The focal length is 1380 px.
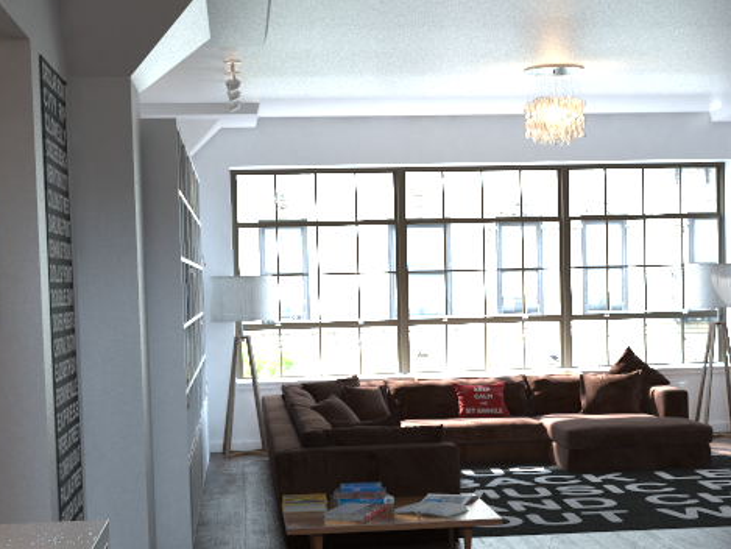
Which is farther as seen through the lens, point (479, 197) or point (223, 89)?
point (479, 197)

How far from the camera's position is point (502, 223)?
13.1 meters

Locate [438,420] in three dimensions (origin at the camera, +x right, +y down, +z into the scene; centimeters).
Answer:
(61, 120, 1134)

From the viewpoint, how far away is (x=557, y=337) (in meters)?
13.2

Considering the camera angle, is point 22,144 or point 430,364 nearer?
point 22,144

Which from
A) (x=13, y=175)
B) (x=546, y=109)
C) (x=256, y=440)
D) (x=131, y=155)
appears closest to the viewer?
(x=13, y=175)

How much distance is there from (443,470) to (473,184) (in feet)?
18.5

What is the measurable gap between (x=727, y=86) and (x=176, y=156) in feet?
17.6

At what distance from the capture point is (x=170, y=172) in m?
7.65

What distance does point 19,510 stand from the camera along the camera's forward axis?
5.67 m

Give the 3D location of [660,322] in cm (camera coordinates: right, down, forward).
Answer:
(284, 46, 1325)

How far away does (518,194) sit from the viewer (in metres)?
13.1

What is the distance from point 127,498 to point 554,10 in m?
3.57

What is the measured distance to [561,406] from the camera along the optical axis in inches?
461

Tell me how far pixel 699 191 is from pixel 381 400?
4059 millimetres

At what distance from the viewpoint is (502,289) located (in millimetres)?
13076

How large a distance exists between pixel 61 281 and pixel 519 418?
19.0 feet

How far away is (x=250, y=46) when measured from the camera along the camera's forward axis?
327 inches

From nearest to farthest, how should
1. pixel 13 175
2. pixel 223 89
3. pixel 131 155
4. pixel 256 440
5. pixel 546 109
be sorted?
pixel 13 175, pixel 131 155, pixel 546 109, pixel 223 89, pixel 256 440

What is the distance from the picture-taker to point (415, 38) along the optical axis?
28.4 feet

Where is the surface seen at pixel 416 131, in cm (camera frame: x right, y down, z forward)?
(47, -129, 1267)

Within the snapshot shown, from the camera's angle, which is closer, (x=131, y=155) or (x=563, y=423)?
(x=131, y=155)

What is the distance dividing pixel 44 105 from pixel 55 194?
429mm
